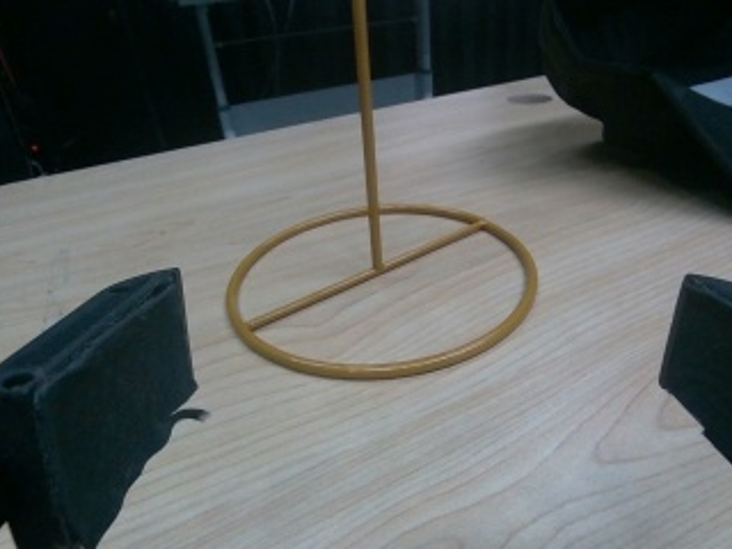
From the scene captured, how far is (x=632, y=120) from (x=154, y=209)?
34.5cm

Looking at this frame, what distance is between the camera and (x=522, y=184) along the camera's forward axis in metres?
0.353

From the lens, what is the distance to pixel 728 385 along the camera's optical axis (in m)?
0.079

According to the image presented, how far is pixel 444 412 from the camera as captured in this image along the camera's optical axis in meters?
0.180

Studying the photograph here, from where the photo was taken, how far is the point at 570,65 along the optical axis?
1.050 feet

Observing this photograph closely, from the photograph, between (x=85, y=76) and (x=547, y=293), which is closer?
(x=547, y=293)

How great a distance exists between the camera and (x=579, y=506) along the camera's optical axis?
0.472ft

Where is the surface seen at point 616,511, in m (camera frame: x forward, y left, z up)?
(0.141, -0.073, -0.069)

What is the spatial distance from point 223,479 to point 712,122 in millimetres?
308

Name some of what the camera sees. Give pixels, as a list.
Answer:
- gold wire stand (380, 284)

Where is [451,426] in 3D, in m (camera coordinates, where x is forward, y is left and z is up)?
(0.174, -0.030, -0.054)

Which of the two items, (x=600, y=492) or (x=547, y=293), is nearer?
(x=600, y=492)

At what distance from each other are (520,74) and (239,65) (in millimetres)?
1471

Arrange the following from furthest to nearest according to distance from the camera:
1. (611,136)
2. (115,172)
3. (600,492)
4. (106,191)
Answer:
(115,172)
(106,191)
(611,136)
(600,492)

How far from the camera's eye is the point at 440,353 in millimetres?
208

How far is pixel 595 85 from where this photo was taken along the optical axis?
0.316 metres

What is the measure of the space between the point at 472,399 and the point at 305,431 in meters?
0.063

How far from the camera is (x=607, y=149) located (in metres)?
0.398
